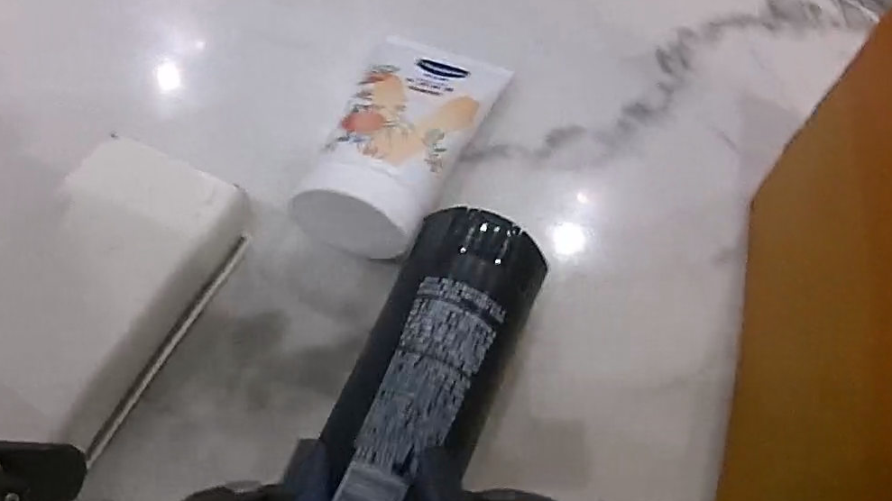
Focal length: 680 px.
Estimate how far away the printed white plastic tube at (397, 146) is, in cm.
23.6
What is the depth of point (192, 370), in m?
0.21
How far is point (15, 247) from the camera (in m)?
0.19
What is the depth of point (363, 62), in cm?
28.0
